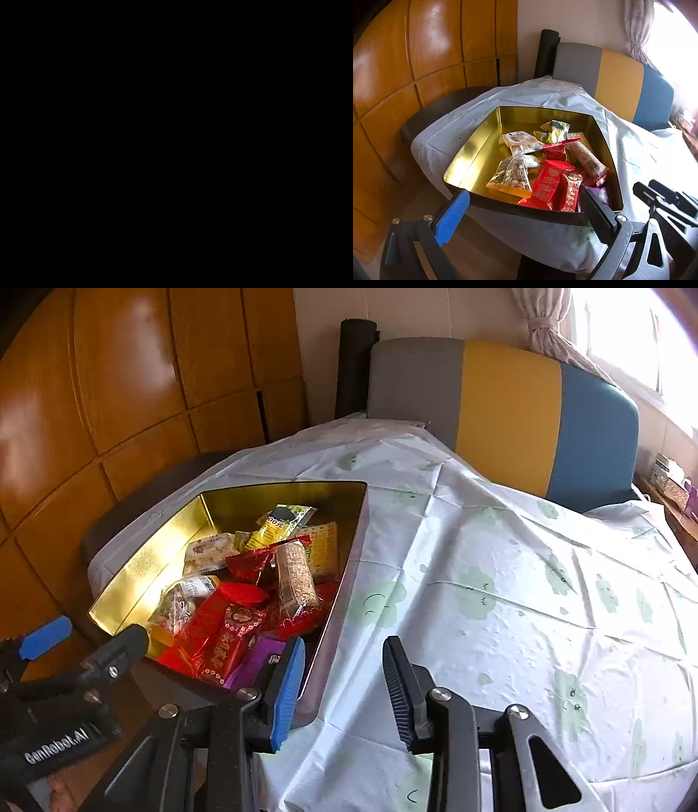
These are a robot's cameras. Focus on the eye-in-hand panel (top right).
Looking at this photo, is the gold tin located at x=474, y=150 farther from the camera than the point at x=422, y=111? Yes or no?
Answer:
no
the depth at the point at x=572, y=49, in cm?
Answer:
Roughly 79 centimeters from the viewpoint.
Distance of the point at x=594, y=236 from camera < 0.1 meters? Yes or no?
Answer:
no
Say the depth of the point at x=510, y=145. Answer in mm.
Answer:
It's 262 millimeters away.
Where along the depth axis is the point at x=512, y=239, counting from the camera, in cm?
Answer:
It's 17 centimeters away.
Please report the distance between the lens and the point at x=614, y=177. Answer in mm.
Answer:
About 179 millimeters.
